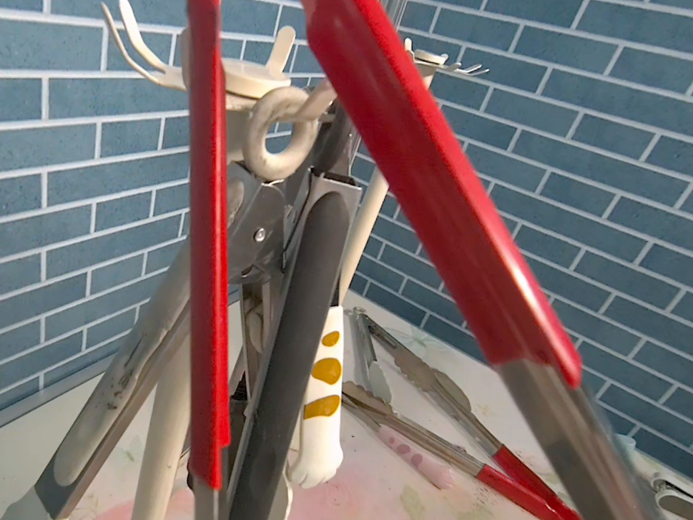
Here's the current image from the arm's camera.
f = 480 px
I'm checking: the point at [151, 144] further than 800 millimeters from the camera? No.
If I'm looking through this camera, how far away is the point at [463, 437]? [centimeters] About 72.5 centimeters.
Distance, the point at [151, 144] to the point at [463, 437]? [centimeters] approx 55.5 centimeters
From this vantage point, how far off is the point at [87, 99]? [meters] Its depth is about 0.419 meters.
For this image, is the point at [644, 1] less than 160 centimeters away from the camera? Yes.
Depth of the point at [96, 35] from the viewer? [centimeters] About 40.2 centimeters from the camera.
